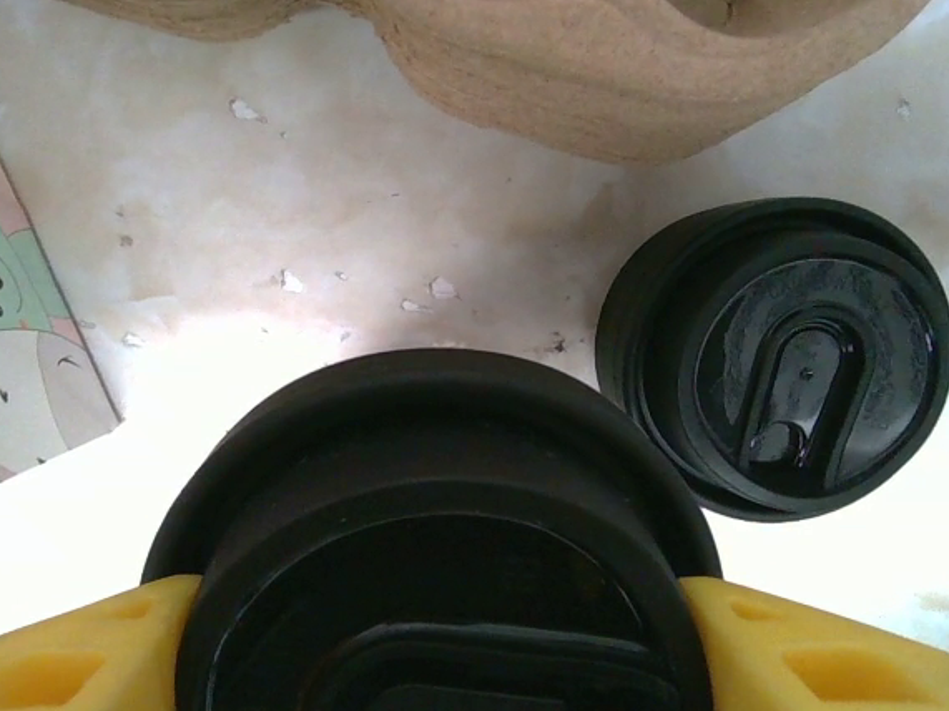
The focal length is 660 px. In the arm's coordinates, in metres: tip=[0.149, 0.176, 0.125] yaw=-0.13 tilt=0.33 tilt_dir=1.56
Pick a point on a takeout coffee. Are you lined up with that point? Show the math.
Takeout coffee: at (432, 525)
Going straight down, the gripper lands at: (445, 612)
Gap right in the image ≈ -0.001 m
Gap up in the image ≈ 0.019 m
Image right, in the arm's axes = (cos(yaw), sin(yaw)) = (cos(-0.13), sin(-0.13)) = (0.992, -0.130)
Image up, in the arm's axes = (-sin(yaw), cos(yaw)) = (0.130, 0.992)
Move = gap right × image right + gap up × image up = -0.001 × (0.992, -0.130) + 0.019 × (0.130, 0.992) = (0.001, 0.019) m
Target = tip + move = (0.149, 0.176) + (0.001, 0.019) = (0.150, 0.195) m
Distance to move = √(0.001² + 0.019²) = 0.019 m
Lined up (within 0.02 m)? 0.019 < 0.02, so yes
